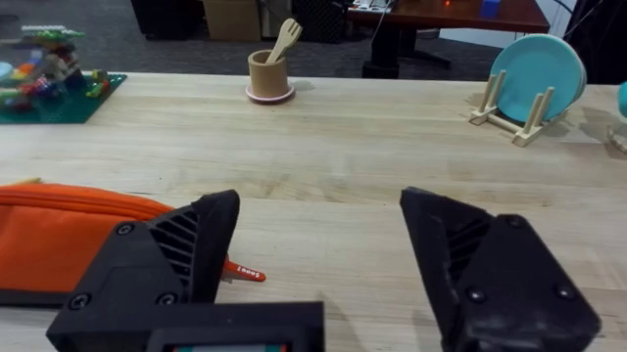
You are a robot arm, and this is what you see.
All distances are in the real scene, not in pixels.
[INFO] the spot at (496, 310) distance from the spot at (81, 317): 4.7 in.
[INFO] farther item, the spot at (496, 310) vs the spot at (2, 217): The spot at (2, 217).
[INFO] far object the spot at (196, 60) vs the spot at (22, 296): The spot at (196, 60).
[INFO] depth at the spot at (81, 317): 4.0 in.
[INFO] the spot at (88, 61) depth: 114.6 in.
